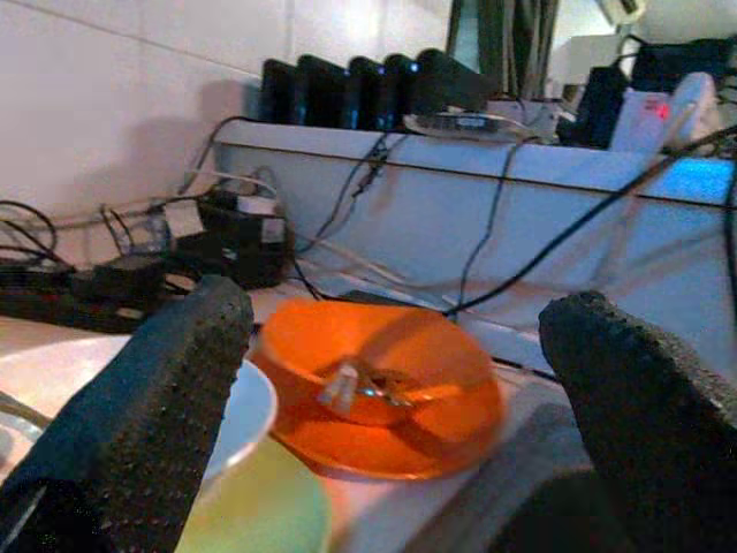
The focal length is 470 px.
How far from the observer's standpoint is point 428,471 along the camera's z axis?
302mm

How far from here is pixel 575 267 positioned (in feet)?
1.469

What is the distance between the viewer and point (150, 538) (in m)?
0.062

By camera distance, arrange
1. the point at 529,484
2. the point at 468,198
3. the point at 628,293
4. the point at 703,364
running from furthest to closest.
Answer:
the point at 468,198 > the point at 628,293 > the point at 529,484 > the point at 703,364

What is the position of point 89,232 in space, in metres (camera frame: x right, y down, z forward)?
(-0.402, -0.056, 0.668)

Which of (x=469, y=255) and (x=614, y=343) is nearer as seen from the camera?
(x=614, y=343)

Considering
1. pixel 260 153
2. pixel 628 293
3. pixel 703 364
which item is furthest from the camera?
pixel 260 153

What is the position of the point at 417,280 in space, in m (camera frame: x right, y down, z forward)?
(0.064, 0.012, 0.567)

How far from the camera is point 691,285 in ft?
1.285

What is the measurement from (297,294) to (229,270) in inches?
3.85

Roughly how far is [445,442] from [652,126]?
14.17 inches

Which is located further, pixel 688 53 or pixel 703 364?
pixel 688 53

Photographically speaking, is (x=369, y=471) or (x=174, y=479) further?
(x=369, y=471)

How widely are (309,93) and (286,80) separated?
7.4 centimetres

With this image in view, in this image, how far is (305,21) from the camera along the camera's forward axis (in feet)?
2.849

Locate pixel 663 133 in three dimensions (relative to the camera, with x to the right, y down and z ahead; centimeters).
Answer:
(26.0, -12.0, 39.7)

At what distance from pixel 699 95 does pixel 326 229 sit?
44.6 centimetres

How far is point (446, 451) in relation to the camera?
0.328 meters

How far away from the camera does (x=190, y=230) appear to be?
0.629m

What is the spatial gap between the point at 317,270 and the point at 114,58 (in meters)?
0.416

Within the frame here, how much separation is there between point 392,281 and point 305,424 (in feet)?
0.920

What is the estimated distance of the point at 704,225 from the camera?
1.241 feet

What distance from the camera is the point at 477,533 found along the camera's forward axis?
0.271 metres
